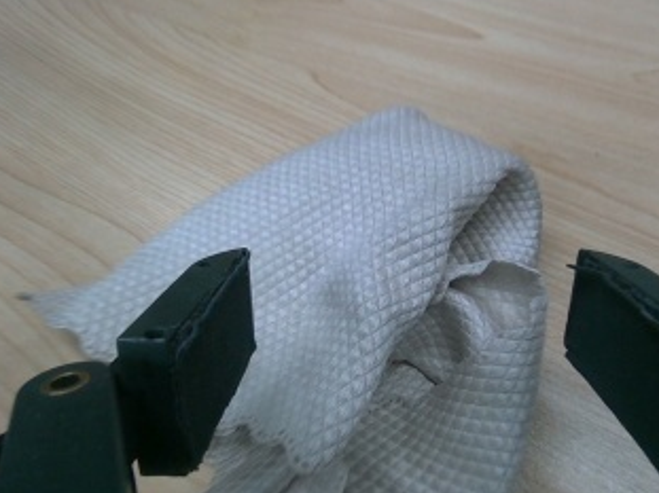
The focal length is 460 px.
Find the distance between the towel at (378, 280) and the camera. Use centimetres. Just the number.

9.7

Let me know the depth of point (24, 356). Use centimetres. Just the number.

15.4

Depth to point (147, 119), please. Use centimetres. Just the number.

19.9

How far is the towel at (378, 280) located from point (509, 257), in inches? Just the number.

1.5

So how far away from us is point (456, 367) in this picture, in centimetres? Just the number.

10.4

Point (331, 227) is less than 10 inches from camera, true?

yes

